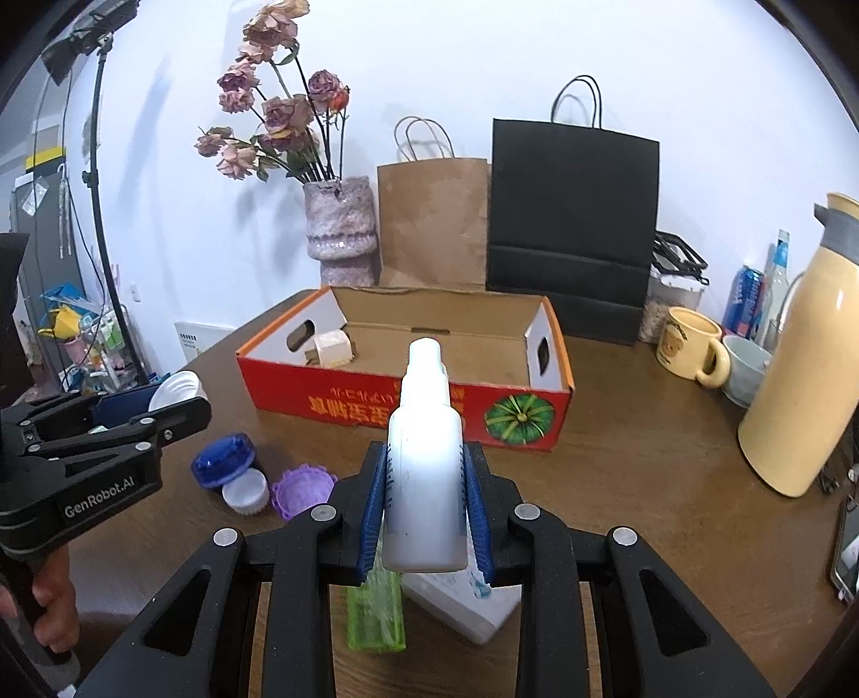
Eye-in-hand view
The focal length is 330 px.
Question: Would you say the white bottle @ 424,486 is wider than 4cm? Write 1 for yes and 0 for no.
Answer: 0

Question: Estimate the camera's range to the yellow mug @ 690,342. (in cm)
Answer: The yellow mug @ 690,342 has a depth from the camera of 34.5cm.

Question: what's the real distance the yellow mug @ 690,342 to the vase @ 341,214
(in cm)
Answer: The distance separating the yellow mug @ 690,342 and the vase @ 341,214 is roughly 57.8cm.

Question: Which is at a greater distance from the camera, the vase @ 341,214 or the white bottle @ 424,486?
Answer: Of the vase @ 341,214 and the white bottle @ 424,486, the one sitting further away is the vase.

